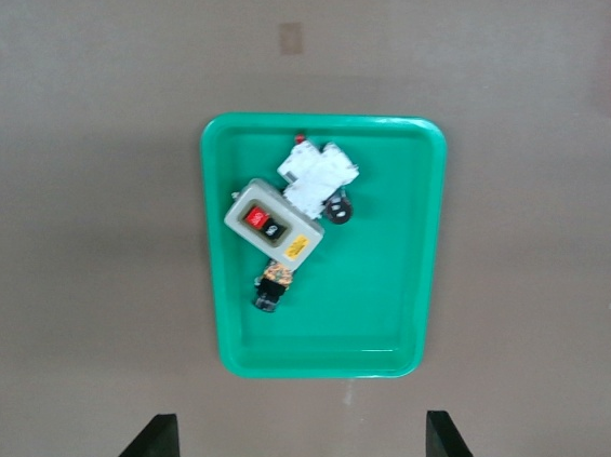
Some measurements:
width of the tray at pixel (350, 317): 26.4 cm
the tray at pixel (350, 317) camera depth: 55.6 cm
